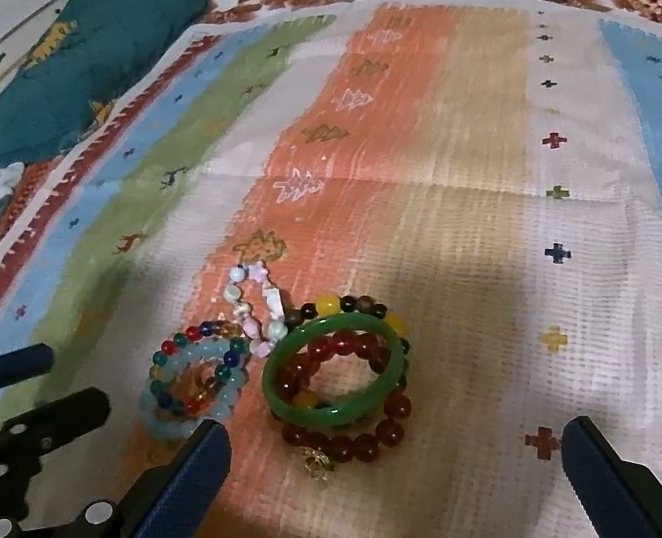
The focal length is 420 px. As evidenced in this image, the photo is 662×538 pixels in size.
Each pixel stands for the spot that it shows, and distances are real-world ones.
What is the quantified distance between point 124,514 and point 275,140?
13.59 inches

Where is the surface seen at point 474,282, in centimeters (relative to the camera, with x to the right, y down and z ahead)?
(8.2, 0.7, 22.9)

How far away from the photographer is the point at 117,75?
0.597 m

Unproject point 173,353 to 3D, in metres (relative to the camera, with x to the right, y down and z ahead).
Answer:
(-0.101, 0.050, 0.245)

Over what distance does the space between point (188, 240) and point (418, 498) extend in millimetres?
248

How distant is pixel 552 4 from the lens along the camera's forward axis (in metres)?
0.468

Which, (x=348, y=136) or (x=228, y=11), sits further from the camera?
(x=228, y=11)

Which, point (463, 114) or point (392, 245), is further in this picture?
point (463, 114)

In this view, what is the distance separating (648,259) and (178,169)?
40.4 cm

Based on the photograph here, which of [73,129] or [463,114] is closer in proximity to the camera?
[463,114]

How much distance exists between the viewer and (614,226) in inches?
8.75

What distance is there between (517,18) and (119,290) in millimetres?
562

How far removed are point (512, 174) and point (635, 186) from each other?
0.095m

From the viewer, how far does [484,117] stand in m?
0.325

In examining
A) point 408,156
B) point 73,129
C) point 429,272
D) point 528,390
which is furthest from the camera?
point 73,129

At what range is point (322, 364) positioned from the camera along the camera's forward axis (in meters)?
0.223

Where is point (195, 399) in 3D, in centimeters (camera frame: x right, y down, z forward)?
(-8.2, 7.4, 22.7)

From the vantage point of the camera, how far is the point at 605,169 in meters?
0.254

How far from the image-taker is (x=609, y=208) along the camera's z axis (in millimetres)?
232

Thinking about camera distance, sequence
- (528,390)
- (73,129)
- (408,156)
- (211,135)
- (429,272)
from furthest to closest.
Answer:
(73,129)
(211,135)
(408,156)
(429,272)
(528,390)

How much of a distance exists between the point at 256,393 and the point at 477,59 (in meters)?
0.396

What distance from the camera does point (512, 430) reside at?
0.173 metres

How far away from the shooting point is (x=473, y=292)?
0.226 metres
